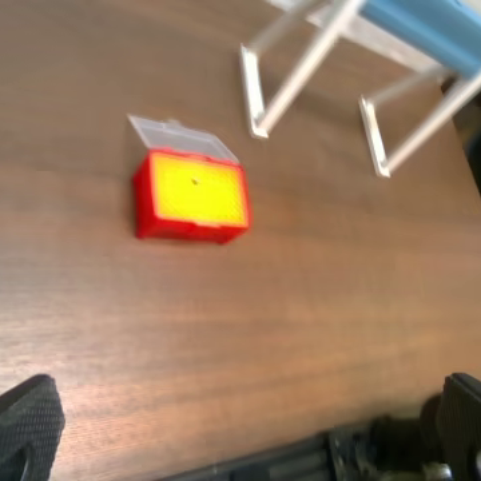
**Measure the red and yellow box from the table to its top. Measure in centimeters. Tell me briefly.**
It's 5.8 centimeters tall.

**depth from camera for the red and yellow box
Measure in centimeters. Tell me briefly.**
It's 47.8 centimeters away.

